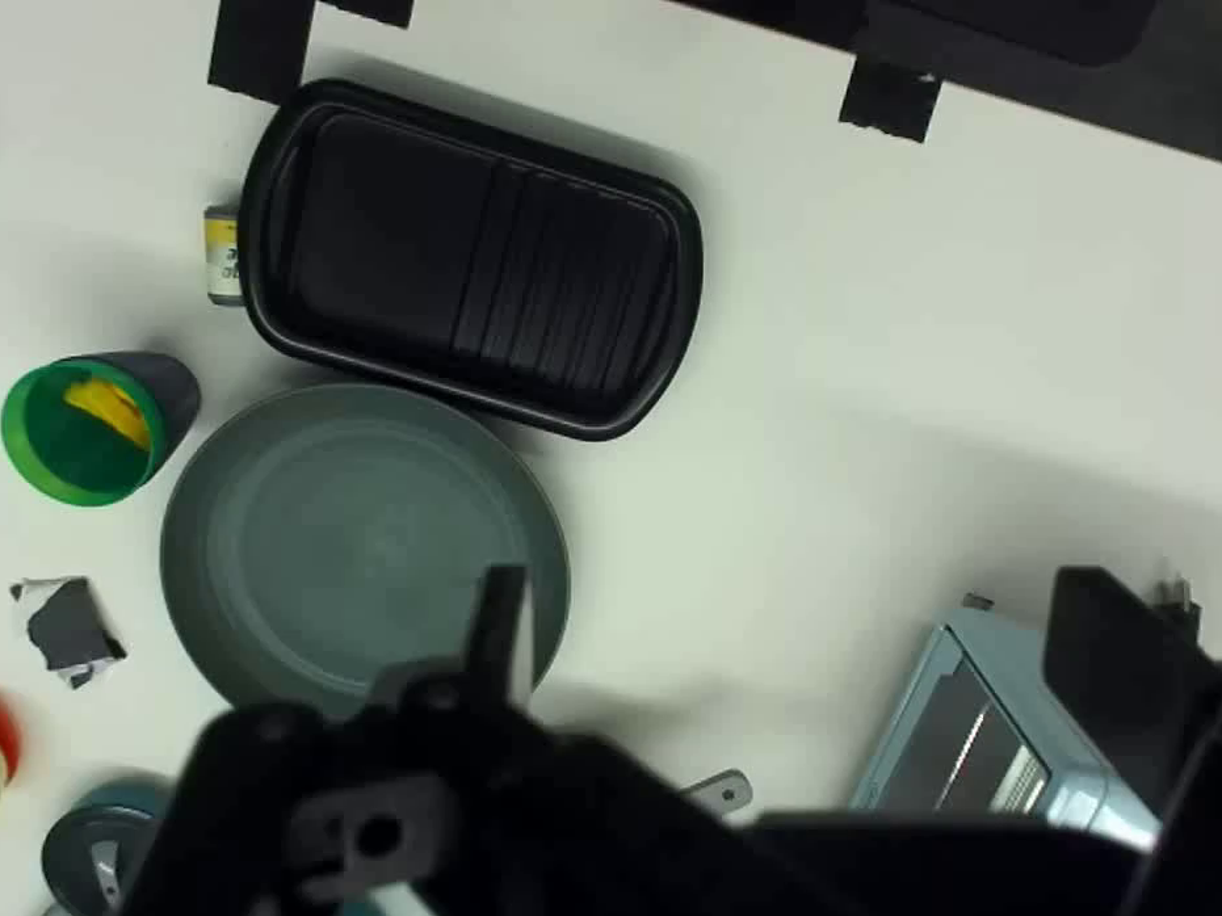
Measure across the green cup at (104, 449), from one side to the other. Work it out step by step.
Actual size ~ 8.3 cm
Edge pixels: (94, 354), (110, 503)
Size in the image = sqrt((110 - 94)**2 + (503 - 354)**2) = 150 px
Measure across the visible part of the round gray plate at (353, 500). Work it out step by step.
Actual size ~ 24.9 cm
Edge pixels: (162, 586), (550, 507)
Size in the image = sqrt((550 - 162)**2 + (586 - 507)**2) = 396 px
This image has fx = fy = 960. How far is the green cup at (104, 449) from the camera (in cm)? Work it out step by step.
Depth = focal length * actual size / size in the image = 960 * 8.3 / 150 = 53.1 cm
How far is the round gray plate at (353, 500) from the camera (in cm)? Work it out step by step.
Depth = focal length * actual size / size in the image = 960 * 24.9 / 396 = 60.4 cm
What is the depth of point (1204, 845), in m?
0.083
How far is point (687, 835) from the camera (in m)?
0.086
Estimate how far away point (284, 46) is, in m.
0.527
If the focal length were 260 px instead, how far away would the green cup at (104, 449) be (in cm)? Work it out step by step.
Depth = focal length * actual size / size in the image = 260 * 8.3 / 150 = 14.4 cm
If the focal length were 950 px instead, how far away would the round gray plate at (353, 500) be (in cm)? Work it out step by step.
Depth = focal length * actual size / size in the image = 950 * 24.9 / 396 = 59.7 cm
